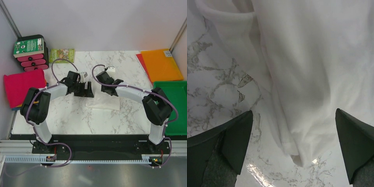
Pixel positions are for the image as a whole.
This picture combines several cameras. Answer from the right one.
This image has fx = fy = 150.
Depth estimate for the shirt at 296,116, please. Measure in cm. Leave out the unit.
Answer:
15.2
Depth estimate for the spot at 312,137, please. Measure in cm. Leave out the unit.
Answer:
17.4
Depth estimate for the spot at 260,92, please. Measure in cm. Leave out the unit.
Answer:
15.4
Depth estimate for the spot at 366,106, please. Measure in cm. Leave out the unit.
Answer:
17.9
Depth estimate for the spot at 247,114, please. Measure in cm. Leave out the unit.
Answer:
13.5
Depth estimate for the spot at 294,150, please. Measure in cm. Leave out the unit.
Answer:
16.9
